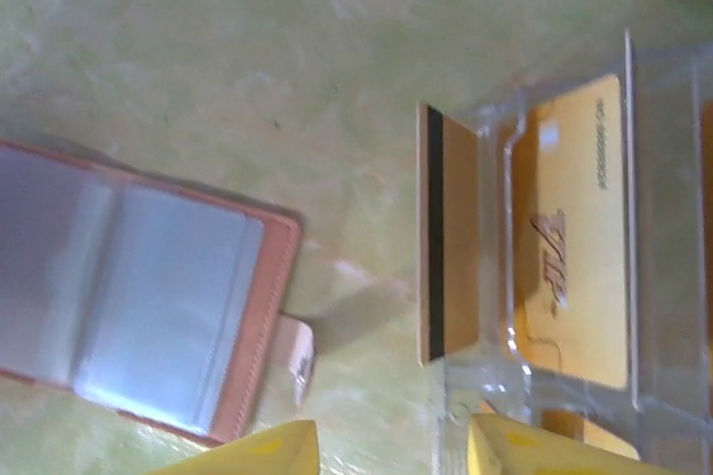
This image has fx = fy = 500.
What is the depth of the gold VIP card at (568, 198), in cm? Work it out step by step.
Real size ~ 8.6 cm
Opposite edges: (566, 94), (573, 375)
Apparent size = sqrt((573 - 566)**2 + (375 - 94)**2) = 281 px
Depth = focal length * real size / apparent size = 500 * 8.6 / 281 = 15.3 cm
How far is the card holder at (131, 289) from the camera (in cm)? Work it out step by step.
Real size ~ 10.4 cm
Opposite edges: (79, 395), (141, 174)
Apparent size = sqrt((141 - 79)**2 + (395 - 174)**2) = 230 px
Depth = focal length * real size / apparent size = 500 * 10.4 / 230 = 22.6 cm
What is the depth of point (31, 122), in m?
0.233
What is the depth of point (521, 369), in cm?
20.3
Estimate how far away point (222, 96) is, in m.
0.221
